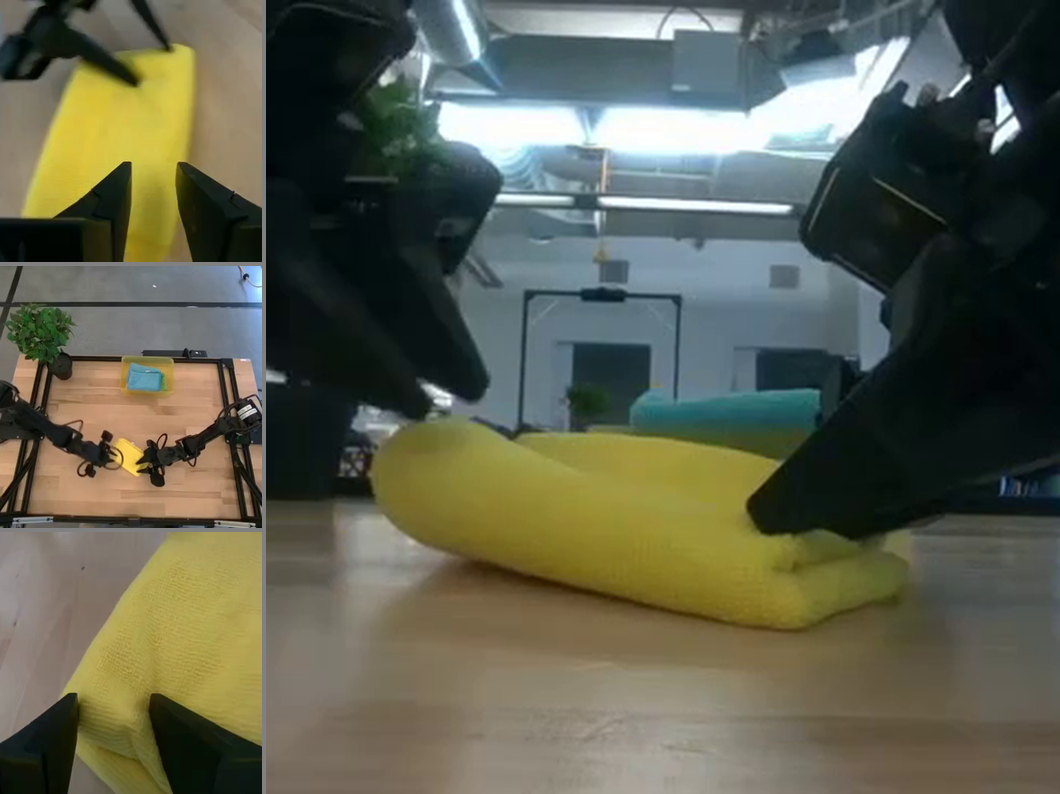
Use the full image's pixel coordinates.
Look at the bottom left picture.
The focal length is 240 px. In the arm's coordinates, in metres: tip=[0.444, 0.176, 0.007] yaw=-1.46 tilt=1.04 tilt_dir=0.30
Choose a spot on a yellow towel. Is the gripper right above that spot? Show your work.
Yellow towel: at (215, 643)
Where the gripper would land: (119, 706)
Offset right in the image ≈ 0.050 m
Offset up in the image ≈ 0.033 m
Image right, in the arm's axes = (cos(yaw), sin(yaw)) = (cos(-1.46), sin(-1.46)) = (0.111, -0.994)
Image up, in the arm's axes = (-sin(yaw), cos(yaw)) = (0.994, 0.111)
Move = offset right · image right + offset up · image up = 0.050 · (0.111, -0.994) + 0.033 · (0.994, 0.111) = (0.038, -0.046) m
New position = tip + move = (0.444, 0.176) + (0.038, -0.046) = (0.482, 0.130) m
Length of the move = √(0.038² + (-0.046)²) = 0.060 m
Lined up (within 0.02 m)? 0.060 ≥ 0.02, so no
